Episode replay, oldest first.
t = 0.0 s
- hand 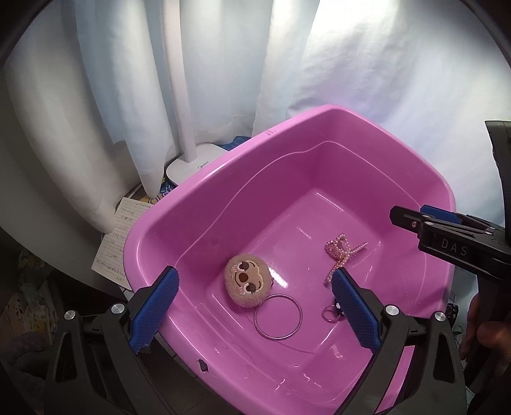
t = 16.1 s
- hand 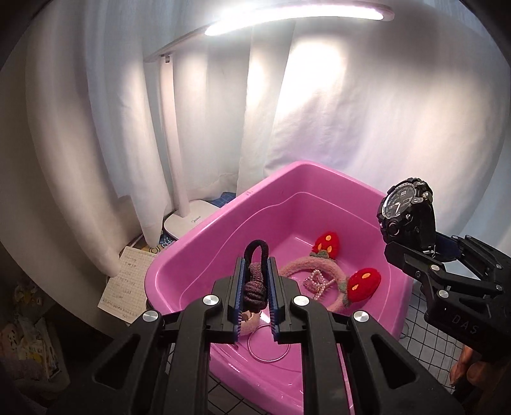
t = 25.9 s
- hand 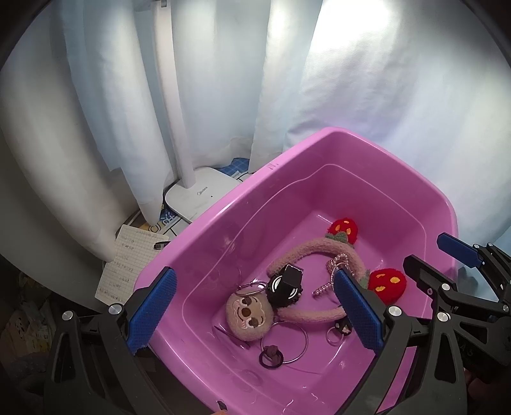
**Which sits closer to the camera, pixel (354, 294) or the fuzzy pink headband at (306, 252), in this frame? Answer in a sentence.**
That's pixel (354, 294).

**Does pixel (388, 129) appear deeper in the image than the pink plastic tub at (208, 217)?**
yep

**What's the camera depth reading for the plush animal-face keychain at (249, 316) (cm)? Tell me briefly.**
24.1cm from the camera.

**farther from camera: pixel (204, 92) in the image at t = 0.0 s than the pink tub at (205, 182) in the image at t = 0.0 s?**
yep

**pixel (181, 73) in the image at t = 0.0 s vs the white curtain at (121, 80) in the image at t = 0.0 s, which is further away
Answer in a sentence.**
Pixel (181, 73) in the image at t = 0.0 s, it's more distant.

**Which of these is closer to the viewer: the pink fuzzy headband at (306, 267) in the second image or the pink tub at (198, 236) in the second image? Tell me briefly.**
the pink tub

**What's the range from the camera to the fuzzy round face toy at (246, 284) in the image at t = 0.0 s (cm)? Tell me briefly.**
Roughly 25.2cm from the viewpoint.

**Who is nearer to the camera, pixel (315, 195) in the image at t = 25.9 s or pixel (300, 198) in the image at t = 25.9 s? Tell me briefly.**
Looks like pixel (300, 198) in the image at t = 25.9 s.

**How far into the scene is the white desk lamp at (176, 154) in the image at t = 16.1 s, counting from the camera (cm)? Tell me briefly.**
Estimated at 36.6cm.

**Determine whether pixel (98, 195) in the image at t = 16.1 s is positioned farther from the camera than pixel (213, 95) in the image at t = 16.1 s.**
nope

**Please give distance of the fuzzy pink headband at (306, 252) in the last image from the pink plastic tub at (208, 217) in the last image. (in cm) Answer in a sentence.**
That's roughly 22.5cm.

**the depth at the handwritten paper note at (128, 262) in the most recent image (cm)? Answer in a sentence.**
I'd estimate 31.5cm.

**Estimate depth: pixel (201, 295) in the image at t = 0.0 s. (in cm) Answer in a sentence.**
I'd estimate 24.9cm.

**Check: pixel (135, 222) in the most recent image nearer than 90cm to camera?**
yep

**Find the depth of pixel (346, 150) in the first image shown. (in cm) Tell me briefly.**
Close to 29.8cm.

